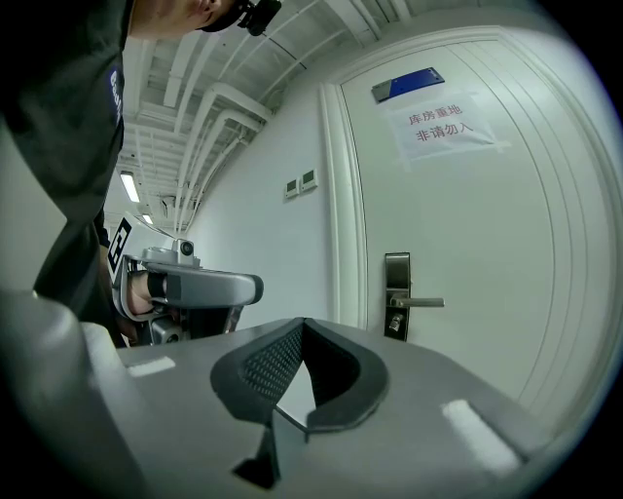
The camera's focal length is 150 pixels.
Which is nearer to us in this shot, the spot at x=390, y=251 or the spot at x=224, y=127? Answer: The spot at x=390, y=251 is closer.
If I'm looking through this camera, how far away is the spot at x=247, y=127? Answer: That's 967 millimeters.
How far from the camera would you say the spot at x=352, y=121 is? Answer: Approximately 488 millimeters.
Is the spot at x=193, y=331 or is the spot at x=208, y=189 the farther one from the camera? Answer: The spot at x=208, y=189 is more distant.
